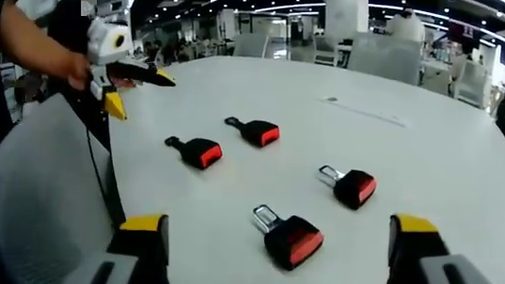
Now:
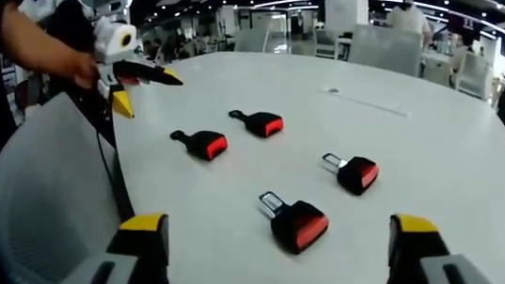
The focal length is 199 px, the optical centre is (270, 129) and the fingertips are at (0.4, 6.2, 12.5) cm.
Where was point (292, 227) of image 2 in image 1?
[286, 243]
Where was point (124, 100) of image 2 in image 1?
[117, 101]
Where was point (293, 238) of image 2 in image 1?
[287, 254]
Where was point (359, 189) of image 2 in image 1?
[356, 204]
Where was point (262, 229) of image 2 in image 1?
[256, 244]
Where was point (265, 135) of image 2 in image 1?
[261, 145]
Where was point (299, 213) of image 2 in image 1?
[293, 229]
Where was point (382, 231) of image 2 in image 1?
[379, 245]
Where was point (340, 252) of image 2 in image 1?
[335, 268]
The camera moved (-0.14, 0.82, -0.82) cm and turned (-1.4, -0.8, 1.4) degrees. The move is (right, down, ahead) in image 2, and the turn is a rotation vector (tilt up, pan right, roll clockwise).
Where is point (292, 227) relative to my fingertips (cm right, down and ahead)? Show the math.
In image 1: (286, 243)
Lens distortion: too large to triangulate
Depth by eye ≈ 18.0 cm
Right of the camera ≈ 2.2 cm
Down from the camera ≈ 9.8 cm
Offset = (right, down, depth) − fingertips = (2.2, 9.8, 18.0) − (0.4, 6.2, 12.5) = (1.8, 3.6, 5.5) cm
Would closing now pinch that exact spot? no
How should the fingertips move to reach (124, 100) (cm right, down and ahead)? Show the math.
In image 1: (117, 101)
Lens distortion: too large to triangulate
Depth by eye ≈ 23.4 cm
Right of the camera ≈ -21.6 cm
Down from the camera ≈ -4.3 cm
Offset = (right, down, depth) − fingertips = (-21.6, -4.3, 23.4) − (0.4, 6.2, 12.5) = (-22.0, -10.5, 10.9) cm
Would closing now pinch that exact spot? no
